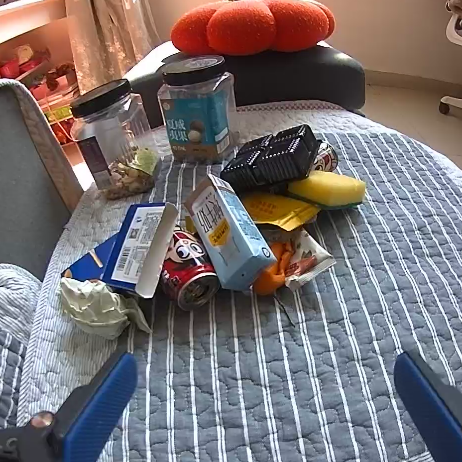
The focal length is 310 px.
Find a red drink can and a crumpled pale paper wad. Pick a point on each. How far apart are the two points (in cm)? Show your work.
Red drink can: pixel (188, 274), depth ≈ 27.3 cm
Crumpled pale paper wad: pixel (97, 306), depth ≈ 24.4 cm
Offset in the image plane ≈ 8.5 cm
Depth offset = 27.3 - 24.4 = 2.9 cm
Distance = √(offset in the image plane² + depth offset²) = √(8.5² + 2.9²) = 9.0 cm
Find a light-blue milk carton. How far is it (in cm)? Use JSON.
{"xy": [229, 234], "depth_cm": 28.3}
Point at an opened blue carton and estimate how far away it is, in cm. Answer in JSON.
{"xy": [137, 251], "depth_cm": 27.4}
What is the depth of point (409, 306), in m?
0.289
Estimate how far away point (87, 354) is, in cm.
27.3
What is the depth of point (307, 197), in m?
0.331
